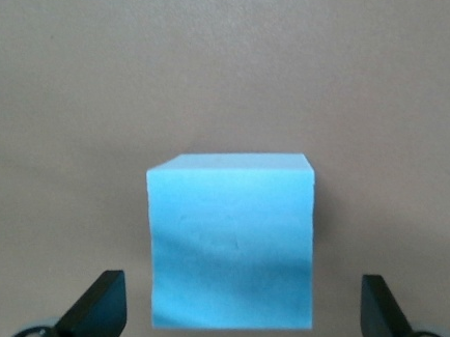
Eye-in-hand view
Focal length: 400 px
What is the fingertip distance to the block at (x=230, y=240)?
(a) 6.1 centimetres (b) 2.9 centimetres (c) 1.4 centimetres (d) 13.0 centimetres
b
